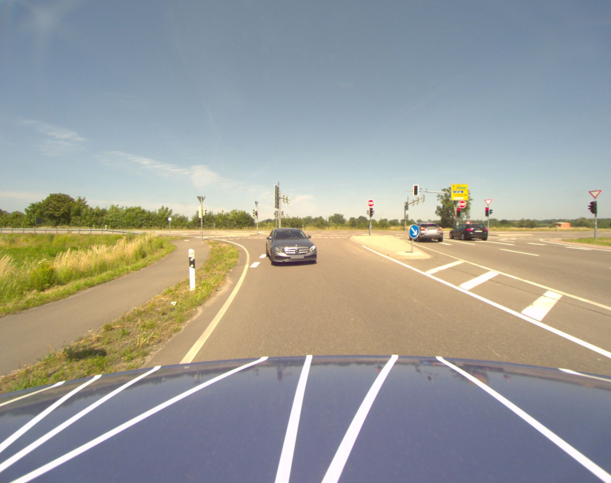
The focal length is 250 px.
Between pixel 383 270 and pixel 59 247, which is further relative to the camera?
pixel 59 247

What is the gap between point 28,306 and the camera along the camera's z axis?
630 centimetres

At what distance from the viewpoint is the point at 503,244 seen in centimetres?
1739

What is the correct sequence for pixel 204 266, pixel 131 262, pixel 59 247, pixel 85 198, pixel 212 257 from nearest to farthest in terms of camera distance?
pixel 204 266 < pixel 131 262 < pixel 212 257 < pixel 59 247 < pixel 85 198

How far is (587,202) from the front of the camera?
23.1 metres

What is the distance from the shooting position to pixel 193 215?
60.2 meters

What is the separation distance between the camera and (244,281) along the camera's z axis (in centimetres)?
797

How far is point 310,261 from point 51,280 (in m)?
8.92

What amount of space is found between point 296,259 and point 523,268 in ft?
25.7

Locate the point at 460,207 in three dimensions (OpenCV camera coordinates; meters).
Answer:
(18.91, -4.16, 30.29)

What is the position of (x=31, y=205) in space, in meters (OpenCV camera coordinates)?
(-70.90, -9.33, 66.37)

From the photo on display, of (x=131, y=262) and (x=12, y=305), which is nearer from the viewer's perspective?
(x=12, y=305)

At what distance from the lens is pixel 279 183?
34936 millimetres

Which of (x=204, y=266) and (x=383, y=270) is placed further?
(x=204, y=266)

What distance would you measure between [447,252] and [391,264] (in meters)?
5.15

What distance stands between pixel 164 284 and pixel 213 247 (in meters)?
11.9

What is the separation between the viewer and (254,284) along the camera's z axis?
7.66 metres

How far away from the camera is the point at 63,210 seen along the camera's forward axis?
6397 cm

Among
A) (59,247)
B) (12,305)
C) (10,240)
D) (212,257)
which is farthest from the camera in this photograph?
(10,240)

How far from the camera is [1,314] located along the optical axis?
587 cm

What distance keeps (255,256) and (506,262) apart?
38.1 feet

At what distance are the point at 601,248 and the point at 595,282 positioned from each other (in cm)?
1203

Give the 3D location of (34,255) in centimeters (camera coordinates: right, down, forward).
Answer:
(-2583, 125, 2473)
